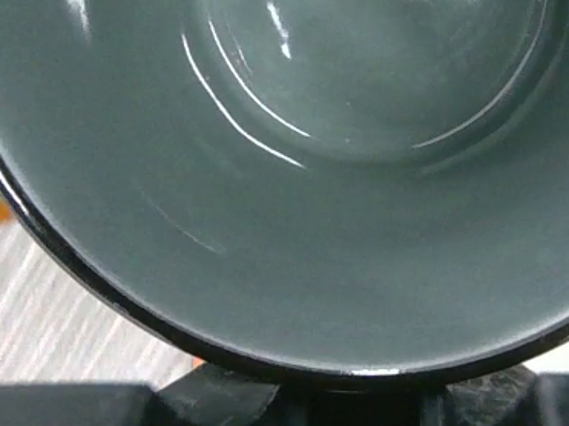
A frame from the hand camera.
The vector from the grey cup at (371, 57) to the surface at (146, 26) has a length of 0.051 m.
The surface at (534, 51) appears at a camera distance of 0.139 m.
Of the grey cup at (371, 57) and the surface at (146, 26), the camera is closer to the surface at (146, 26).
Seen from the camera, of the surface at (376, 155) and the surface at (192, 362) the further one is the surface at (192, 362).
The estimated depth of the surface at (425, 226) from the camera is 0.116 m.
